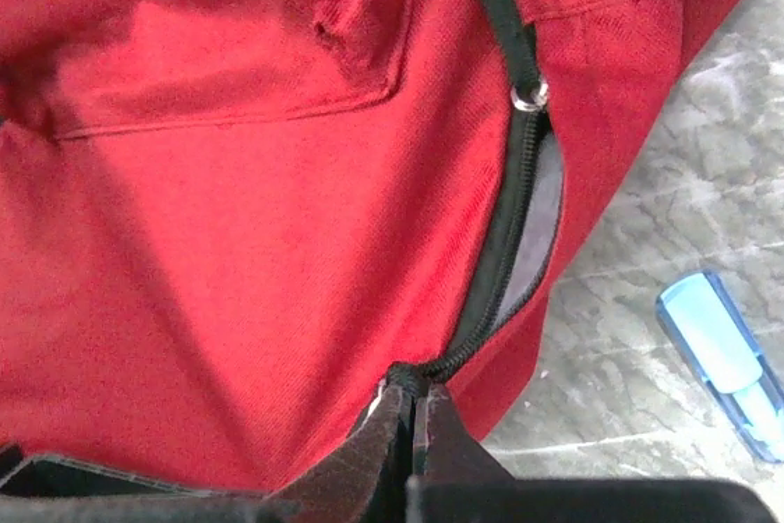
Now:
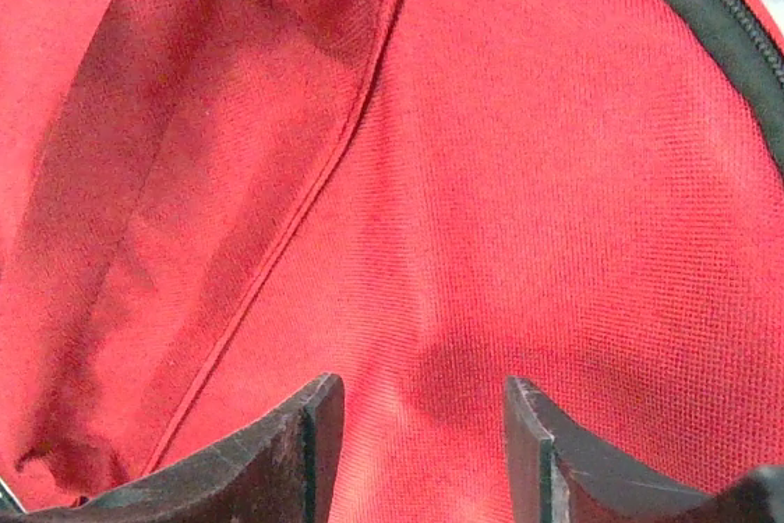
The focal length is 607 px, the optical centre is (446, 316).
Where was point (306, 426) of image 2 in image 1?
on the gripper
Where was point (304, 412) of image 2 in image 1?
on the gripper
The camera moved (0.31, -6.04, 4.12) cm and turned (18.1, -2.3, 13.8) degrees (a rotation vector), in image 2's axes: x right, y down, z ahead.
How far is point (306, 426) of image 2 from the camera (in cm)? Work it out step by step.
In image 1: it moves with the camera, so can't triangulate
Depth ≈ 11.6 cm
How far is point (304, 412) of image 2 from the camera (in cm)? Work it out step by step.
In image 1: it moves with the camera, so can't triangulate
Depth ≈ 11.7 cm
